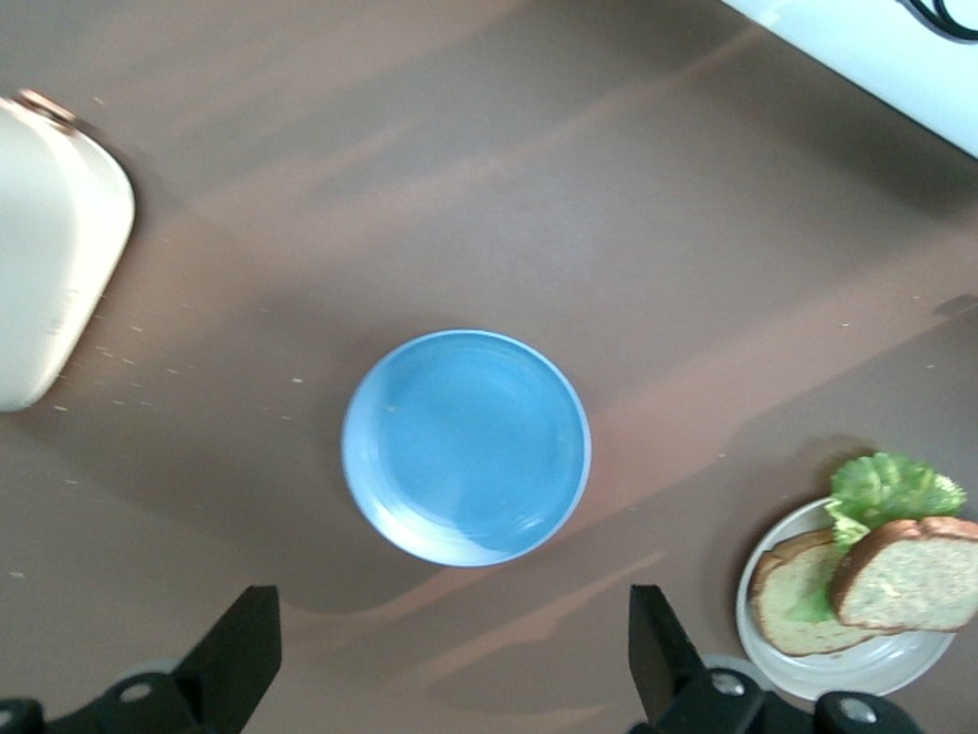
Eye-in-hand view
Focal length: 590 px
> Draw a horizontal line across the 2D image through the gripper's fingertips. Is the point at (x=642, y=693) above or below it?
below
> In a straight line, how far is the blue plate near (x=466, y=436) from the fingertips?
13.2 in
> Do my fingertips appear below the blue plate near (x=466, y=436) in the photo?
yes
